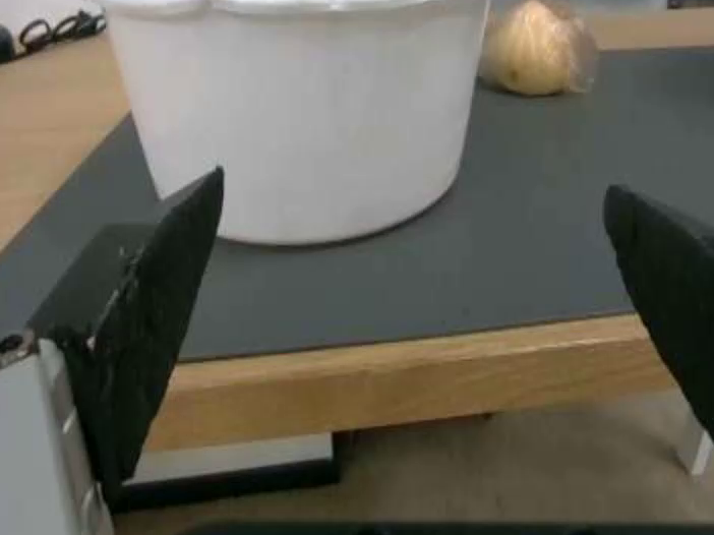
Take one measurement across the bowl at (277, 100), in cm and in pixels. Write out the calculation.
Physical size ~ 18.1 cm
Edges: (129, 107), (473, 93)
Apparent size = sqrt((473 - 129)**2 + (107 - 93)**2) = 344 px
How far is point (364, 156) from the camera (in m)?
0.239
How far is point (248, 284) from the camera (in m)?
0.235
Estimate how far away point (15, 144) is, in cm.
38.2
